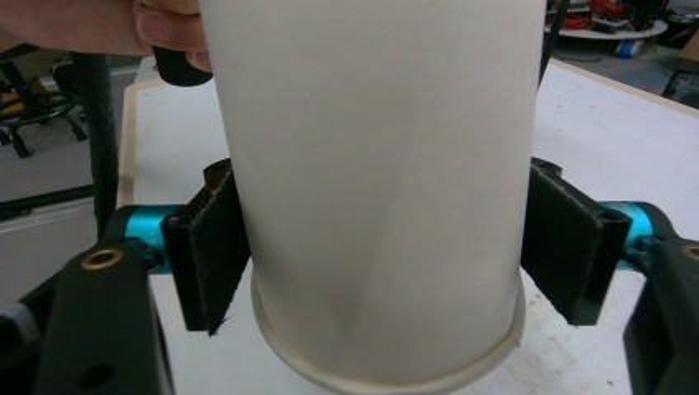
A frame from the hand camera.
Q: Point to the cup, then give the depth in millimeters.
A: (379, 148), 63 mm
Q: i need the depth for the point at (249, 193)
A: 81 mm.
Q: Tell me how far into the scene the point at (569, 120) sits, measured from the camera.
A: 352 mm.
